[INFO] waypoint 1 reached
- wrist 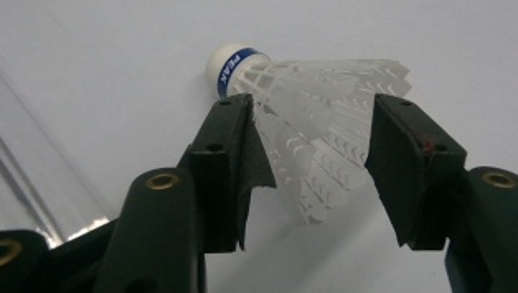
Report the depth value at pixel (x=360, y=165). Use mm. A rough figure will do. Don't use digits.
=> One hundred fifty-three millimetres.
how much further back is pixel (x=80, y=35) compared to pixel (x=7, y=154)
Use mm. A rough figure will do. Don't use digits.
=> Twenty-six millimetres.
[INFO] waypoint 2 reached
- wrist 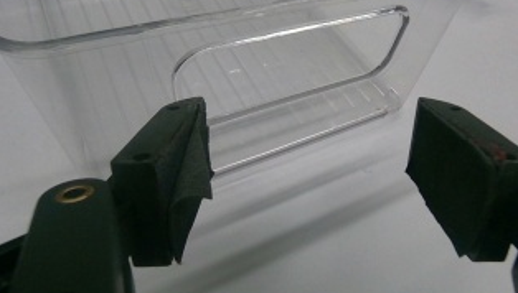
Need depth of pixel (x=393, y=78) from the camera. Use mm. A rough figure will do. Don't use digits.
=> One hundred fifty-seven millimetres.
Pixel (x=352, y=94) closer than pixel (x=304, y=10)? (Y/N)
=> N.
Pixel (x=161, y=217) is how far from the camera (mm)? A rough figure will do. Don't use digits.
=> Seventy-seven millimetres.
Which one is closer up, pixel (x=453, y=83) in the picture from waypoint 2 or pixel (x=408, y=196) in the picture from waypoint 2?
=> Pixel (x=408, y=196) in the picture from waypoint 2.
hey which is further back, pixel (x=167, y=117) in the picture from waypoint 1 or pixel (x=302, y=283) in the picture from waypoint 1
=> Pixel (x=167, y=117) in the picture from waypoint 1.
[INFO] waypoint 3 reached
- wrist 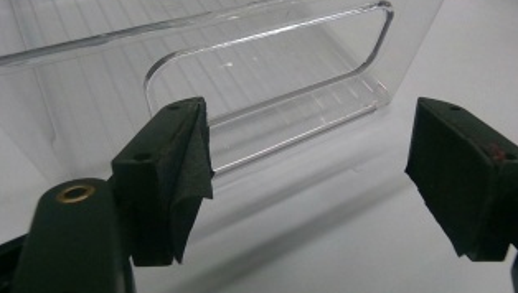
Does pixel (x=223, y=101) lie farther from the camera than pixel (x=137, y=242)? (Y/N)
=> Y.
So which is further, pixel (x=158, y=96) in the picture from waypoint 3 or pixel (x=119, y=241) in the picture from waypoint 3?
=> Pixel (x=158, y=96) in the picture from waypoint 3.
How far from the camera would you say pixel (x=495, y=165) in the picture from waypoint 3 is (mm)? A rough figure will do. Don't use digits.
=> Sixty-nine millimetres.
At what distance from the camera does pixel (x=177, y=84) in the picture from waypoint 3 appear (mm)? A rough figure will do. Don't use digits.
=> One hundred eighty-two millimetres.
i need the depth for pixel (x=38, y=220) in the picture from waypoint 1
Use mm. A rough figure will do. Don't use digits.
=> One hundred forty-five millimetres.
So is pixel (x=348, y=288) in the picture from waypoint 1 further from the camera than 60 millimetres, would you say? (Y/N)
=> Y.
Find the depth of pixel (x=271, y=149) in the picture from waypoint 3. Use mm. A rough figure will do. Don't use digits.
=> One hundred sixty-three millimetres.
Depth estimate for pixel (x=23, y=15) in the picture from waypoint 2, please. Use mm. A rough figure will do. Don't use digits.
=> Two hundred eight millimetres.
